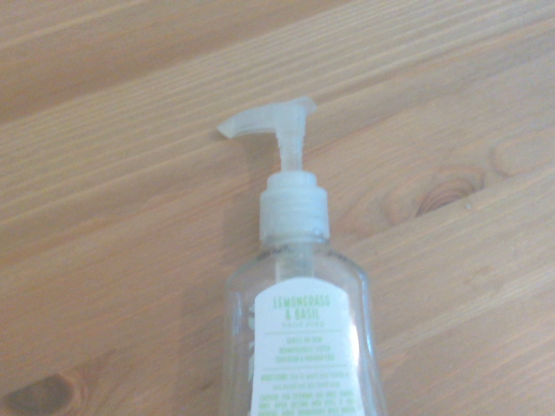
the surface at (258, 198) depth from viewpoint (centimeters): 23
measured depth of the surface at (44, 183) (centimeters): 22
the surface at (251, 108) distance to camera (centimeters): 24
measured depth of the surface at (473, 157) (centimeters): 24
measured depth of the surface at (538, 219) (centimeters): 23
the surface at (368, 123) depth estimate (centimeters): 24
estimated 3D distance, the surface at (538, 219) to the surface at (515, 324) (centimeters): 5
